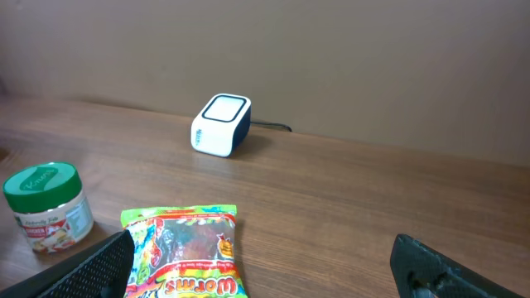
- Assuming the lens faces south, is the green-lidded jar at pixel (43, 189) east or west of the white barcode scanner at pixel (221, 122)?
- East
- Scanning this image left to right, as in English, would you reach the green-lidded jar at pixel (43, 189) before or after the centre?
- Before
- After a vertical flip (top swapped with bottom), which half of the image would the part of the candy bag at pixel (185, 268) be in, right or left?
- Left
